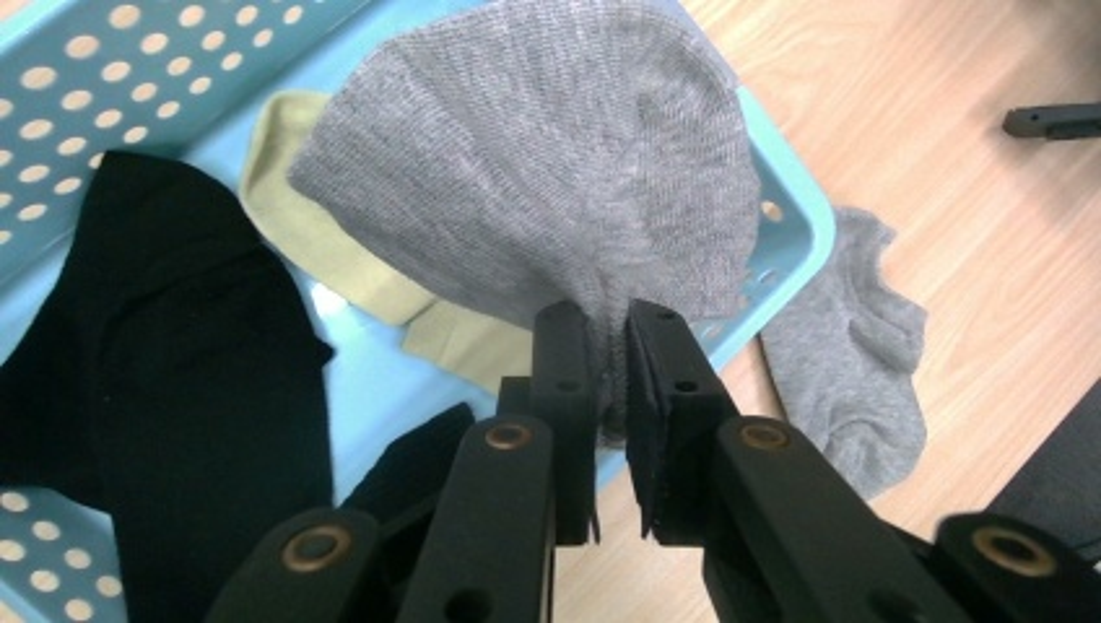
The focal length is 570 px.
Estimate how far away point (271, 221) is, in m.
0.233
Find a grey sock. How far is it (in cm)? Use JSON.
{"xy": [546, 170], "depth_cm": 10.5}
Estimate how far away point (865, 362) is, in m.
0.285
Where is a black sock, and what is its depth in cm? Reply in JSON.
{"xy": [141, 323], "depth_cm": 21.5}
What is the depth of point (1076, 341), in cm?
31.2
